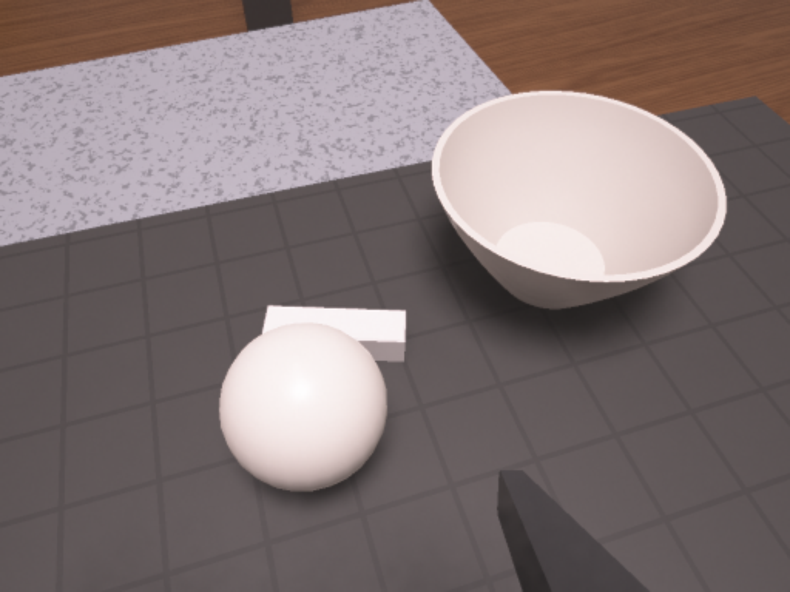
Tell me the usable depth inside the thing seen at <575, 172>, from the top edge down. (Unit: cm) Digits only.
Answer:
6.1
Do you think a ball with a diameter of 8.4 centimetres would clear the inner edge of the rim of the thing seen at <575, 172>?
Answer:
Yep
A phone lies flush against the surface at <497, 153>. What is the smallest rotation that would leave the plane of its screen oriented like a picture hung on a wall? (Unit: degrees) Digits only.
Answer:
29
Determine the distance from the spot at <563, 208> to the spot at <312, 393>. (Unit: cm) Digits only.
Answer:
20.0
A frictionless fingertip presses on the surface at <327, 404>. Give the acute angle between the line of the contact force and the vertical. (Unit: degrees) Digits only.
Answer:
36
